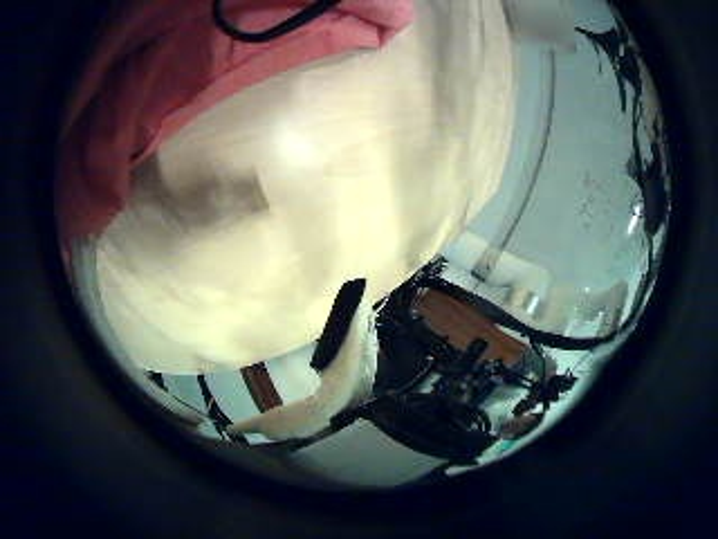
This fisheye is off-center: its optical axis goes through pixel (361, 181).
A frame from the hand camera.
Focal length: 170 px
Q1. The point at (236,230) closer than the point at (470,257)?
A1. yep

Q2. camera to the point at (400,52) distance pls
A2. 4.1 inches

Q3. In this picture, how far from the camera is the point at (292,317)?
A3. 5.4 inches

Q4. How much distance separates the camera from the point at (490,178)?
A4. 15.9 inches

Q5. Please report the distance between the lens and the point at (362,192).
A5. 5.1 inches

